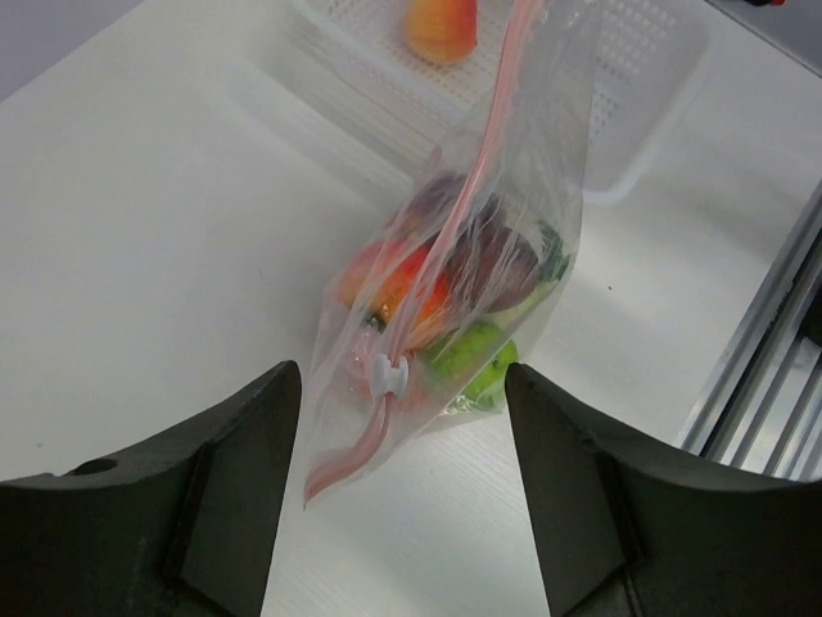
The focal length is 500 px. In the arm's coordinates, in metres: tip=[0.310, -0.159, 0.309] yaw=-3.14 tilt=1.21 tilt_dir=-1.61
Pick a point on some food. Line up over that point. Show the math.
Food: pixel (438, 26)
Going straight down, the gripper lands at: (372, 453)
Gap right in the picture ≈ 0.046 m
Gap up in the picture ≈ 0.392 m
Picture right, in the arm's axes = (cos(yaw), sin(yaw)) = (cos(-3.14), sin(-3.14)) = (-1.000, -0.002)
Picture up, in the arm's axes = (-sin(yaw), cos(yaw)) = (0.002, -1.000)
Move = gap right · picture right + gap up · picture up = 0.046 · (-1.000, -0.002) + 0.392 · (0.002, -1.000) = (-0.045, -0.392) m
Goal = tip + move = (0.310, -0.159) + (-0.045, -0.392) = (0.265, -0.551) m
Distance to move = √((-0.045)² + (-0.392)²) = 0.395 m
Lined up before the move (within 0.02 m)? 0.395 ≥ 0.02, so no
